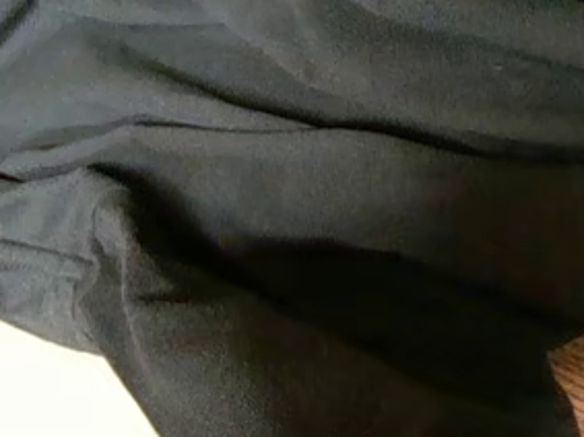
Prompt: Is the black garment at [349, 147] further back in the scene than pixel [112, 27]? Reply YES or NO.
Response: NO

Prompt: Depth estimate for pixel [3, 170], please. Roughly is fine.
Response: 10 inches

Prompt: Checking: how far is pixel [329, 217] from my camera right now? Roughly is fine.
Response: 7 inches

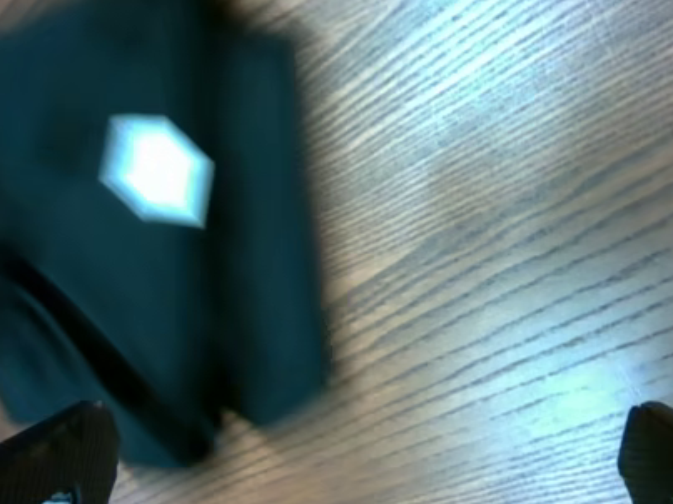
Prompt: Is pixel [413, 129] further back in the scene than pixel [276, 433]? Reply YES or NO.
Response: NO

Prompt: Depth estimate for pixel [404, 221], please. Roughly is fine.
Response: 9 inches

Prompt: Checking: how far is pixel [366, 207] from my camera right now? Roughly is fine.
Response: 9 inches

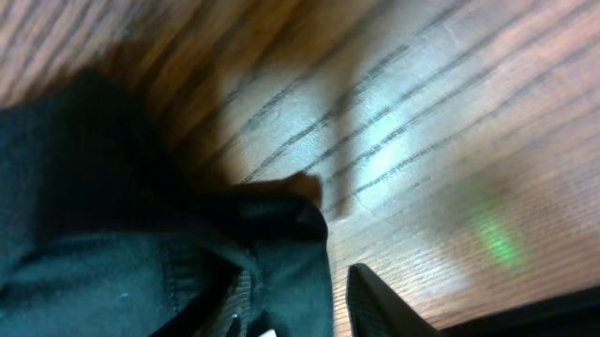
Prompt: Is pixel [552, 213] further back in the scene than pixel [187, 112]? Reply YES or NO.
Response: YES

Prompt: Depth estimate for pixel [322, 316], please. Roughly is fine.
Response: 5 inches

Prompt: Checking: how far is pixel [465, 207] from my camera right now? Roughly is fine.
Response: 4 inches

